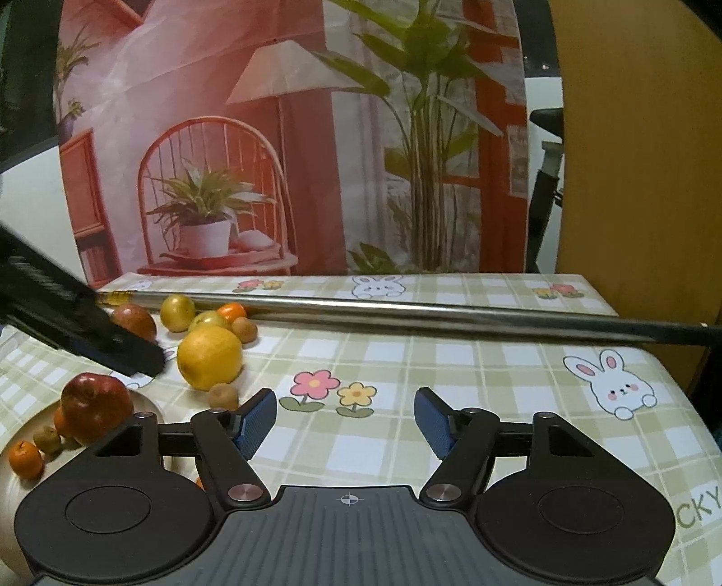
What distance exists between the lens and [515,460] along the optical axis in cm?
16.9

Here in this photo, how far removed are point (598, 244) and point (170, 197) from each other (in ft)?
2.841

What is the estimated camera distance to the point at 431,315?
0.327 m

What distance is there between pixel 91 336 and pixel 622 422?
34.7cm

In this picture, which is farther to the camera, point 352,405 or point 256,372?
point 256,372

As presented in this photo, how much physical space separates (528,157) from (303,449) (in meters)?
0.644

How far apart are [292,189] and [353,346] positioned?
45.5 centimetres

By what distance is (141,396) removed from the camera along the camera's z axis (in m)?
0.235

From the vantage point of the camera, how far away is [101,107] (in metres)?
0.581

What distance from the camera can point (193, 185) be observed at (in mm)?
674

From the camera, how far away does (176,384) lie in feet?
0.968

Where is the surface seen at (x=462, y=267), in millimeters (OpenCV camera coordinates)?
(238, -101, 666)

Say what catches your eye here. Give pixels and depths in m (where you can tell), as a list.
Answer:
- small brown fruit [48, 440]
- beige plate [14, 487]
- red apple [93, 408]: 0.185 m
- long metal rod [451, 313]: 0.321 m
- brown board [632, 158]
- printed backdrop [293, 135]: 0.600 m

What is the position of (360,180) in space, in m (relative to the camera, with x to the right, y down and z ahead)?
(0.026, -0.269, 0.630)

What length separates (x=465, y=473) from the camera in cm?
6.2

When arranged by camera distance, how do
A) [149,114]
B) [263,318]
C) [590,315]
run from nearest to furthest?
[590,315], [263,318], [149,114]

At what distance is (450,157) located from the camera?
22.58 inches

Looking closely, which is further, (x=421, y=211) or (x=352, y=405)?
(x=421, y=211)
